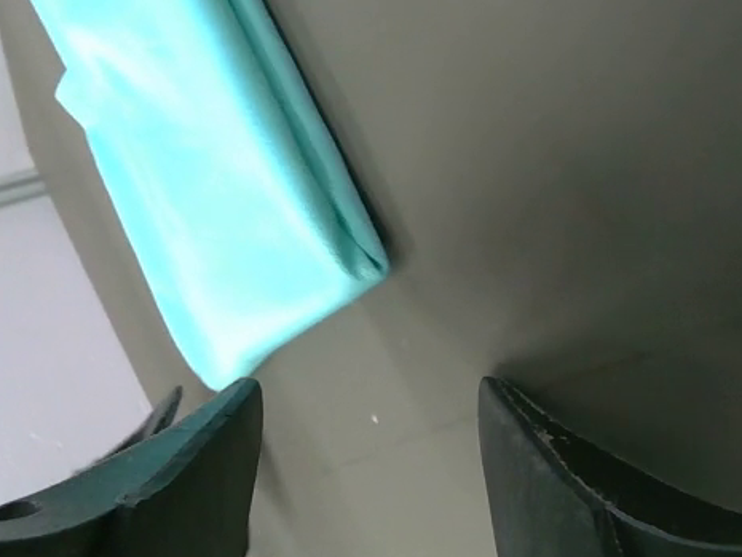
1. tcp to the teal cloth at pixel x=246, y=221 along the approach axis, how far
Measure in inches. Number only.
2.5
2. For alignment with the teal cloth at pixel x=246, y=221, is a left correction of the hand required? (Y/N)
Y
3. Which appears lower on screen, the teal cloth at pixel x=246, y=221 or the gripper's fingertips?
the gripper's fingertips
